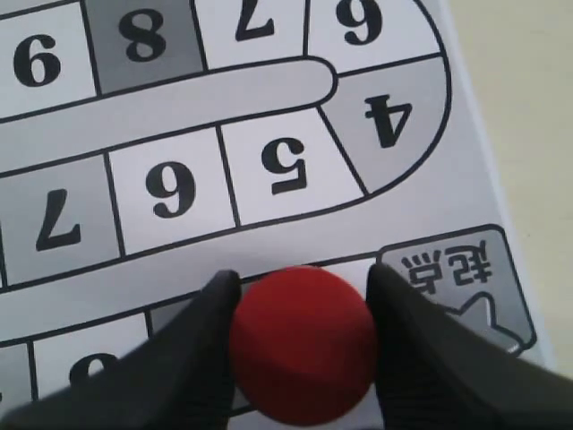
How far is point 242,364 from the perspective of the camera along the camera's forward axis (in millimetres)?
98

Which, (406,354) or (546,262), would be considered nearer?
(406,354)

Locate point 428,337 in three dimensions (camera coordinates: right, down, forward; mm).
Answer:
(25, 25, 79)

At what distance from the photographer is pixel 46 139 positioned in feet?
0.601

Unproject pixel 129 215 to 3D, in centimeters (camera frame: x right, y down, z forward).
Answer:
(-6.3, 0.7, 17.8)

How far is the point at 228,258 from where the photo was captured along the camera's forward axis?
17.6cm

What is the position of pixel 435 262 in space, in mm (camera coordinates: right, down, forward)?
(60, 26, 177)

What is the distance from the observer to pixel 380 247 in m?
0.178

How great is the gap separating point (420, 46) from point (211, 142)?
99 millimetres

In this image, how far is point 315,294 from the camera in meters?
0.100

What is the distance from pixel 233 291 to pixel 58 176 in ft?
0.377

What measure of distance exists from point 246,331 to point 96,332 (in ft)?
0.322

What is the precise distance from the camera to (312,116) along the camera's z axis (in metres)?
0.187

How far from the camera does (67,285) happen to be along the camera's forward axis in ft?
0.569

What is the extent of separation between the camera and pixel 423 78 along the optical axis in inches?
7.49

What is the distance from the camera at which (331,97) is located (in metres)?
0.188

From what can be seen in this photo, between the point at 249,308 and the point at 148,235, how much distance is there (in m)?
0.090

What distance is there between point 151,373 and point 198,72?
5.79 inches

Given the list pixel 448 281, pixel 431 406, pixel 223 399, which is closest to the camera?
pixel 431 406

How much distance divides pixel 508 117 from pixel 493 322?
0.277ft

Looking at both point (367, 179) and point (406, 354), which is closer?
point (406, 354)

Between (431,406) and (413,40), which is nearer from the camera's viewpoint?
(431,406)

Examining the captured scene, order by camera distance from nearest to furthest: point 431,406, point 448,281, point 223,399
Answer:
point 431,406, point 223,399, point 448,281
